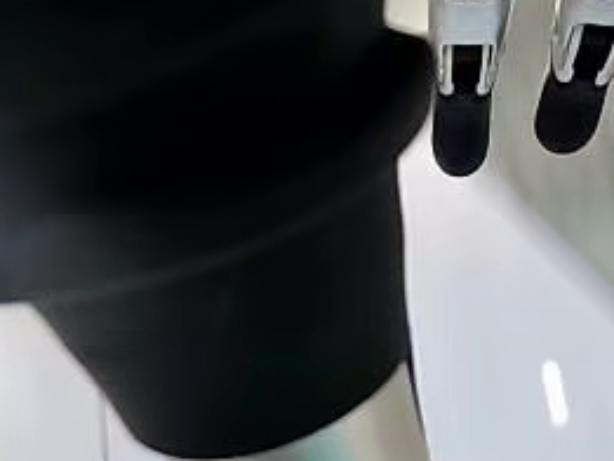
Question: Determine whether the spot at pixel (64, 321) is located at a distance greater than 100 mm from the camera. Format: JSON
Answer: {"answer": false}

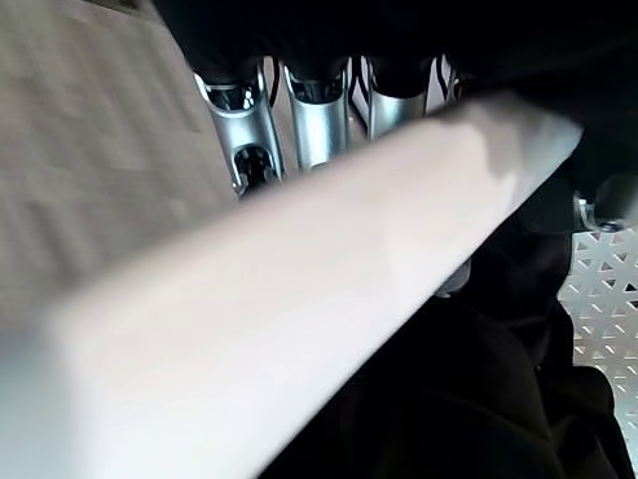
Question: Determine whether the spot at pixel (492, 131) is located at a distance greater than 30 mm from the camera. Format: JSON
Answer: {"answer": true}

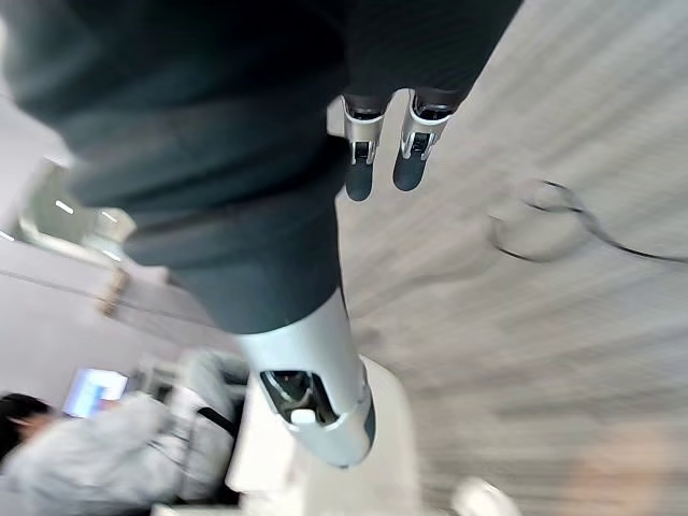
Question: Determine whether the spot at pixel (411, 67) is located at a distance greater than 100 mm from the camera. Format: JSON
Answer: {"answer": false}

